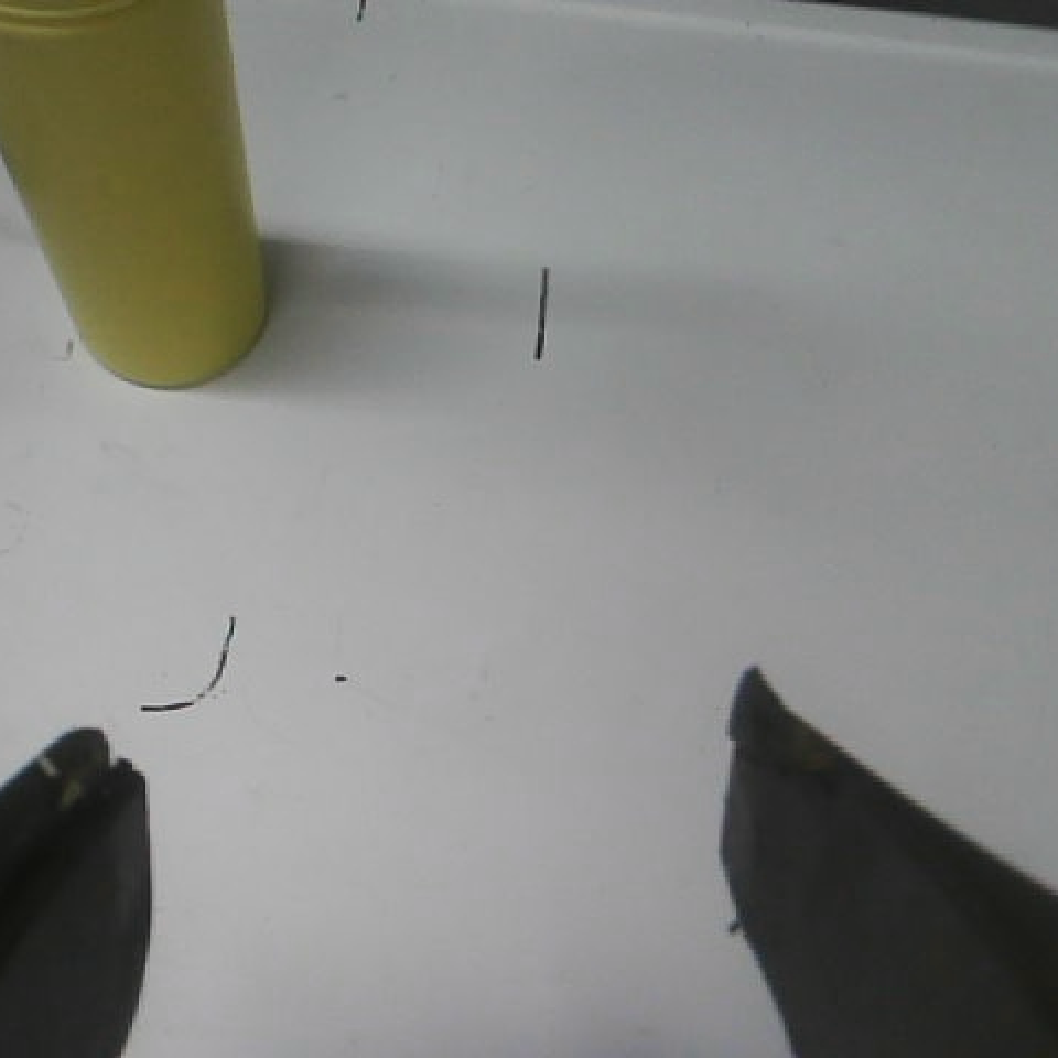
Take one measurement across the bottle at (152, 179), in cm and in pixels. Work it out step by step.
Real span ≈ 5.8 cm
Endpoints: (23, 198), (246, 166)
Span in the image = √((246 - 23)² + (198 - 166)²) = 225 px
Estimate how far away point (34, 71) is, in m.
0.234
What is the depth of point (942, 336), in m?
0.370
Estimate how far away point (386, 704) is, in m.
0.310
